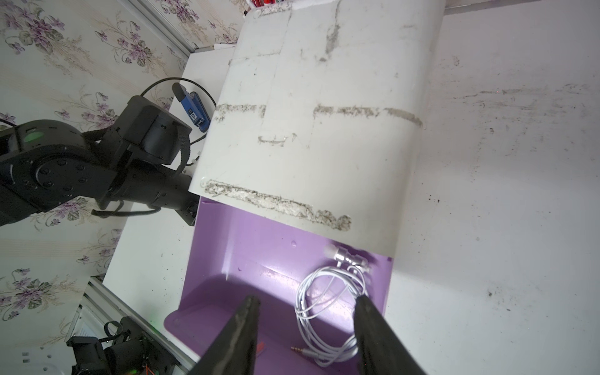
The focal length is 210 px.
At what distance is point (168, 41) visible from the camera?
0.685 m

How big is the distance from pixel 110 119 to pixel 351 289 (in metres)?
0.766

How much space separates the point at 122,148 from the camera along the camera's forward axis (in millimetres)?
255

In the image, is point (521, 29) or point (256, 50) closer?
point (256, 50)

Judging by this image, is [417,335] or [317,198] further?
[417,335]

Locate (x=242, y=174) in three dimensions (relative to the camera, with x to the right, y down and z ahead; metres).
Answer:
(-0.050, -0.009, 0.177)

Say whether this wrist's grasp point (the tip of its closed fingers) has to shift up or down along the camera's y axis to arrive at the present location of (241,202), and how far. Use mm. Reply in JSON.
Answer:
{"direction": "up", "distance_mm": 38}

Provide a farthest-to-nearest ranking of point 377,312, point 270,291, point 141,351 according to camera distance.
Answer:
1. point 141,351
2. point 270,291
3. point 377,312

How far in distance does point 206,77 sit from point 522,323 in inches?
31.83

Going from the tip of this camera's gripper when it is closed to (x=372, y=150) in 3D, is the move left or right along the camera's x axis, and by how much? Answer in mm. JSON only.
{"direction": "right", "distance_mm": 45}

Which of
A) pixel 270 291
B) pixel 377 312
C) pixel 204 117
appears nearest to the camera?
pixel 377 312

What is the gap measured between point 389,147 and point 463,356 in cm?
29.2

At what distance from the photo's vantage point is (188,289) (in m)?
0.228

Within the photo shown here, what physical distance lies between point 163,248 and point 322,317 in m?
0.486

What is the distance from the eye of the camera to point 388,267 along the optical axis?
0.147 metres

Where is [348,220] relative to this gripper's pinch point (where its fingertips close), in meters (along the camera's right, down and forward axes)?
(0.029, -0.030, 0.038)

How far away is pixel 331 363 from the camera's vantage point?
18.6 centimetres

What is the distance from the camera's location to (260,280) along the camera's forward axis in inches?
9.30

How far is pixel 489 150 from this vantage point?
30.4cm

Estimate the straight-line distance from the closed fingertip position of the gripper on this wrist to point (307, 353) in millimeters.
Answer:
137

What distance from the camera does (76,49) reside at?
518mm

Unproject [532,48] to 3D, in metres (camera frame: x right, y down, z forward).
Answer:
(0.346, -0.194, 0.316)

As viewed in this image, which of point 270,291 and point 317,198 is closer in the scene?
point 317,198

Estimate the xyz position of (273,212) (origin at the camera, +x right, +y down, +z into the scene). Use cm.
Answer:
(-2.1, 1.8, 15.6)

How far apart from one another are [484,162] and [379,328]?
0.339 m

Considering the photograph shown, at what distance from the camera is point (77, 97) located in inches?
21.00

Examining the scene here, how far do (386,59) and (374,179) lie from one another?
81 millimetres
